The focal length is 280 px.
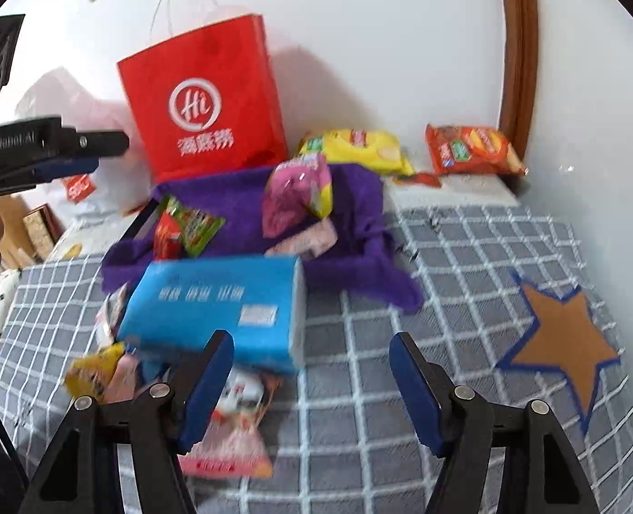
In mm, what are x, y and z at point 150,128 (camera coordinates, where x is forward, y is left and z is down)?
(359, 266, -209)

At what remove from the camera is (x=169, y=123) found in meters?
0.36

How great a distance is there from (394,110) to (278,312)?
1.522ft

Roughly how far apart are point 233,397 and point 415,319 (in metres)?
0.17

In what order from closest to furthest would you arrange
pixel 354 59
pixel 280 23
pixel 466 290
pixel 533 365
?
pixel 533 365, pixel 466 290, pixel 280 23, pixel 354 59

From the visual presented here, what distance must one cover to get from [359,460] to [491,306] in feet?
0.61

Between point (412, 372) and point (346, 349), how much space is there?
0.483 feet

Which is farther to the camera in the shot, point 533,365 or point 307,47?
point 307,47

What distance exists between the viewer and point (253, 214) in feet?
1.22

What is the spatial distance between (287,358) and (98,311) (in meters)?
0.27

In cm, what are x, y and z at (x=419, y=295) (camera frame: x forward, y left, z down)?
(25.0, -9.7, 3.6)

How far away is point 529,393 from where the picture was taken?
16.4 centimetres

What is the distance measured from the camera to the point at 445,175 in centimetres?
42.7

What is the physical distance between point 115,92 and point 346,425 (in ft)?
2.25

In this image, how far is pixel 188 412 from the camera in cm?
6.4

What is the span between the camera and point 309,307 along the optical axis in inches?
10.28

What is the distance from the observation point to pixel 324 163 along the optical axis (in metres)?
0.34

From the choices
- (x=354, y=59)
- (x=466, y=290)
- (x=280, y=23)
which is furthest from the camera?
(x=354, y=59)

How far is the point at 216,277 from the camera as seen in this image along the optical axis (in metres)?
0.22

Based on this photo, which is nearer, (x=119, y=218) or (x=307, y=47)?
(x=307, y=47)

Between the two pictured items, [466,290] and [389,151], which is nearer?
[466,290]

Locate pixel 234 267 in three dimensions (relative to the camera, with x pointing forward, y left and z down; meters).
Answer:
(0.224, 0.067, 0.008)

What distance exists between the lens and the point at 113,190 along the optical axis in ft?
1.29
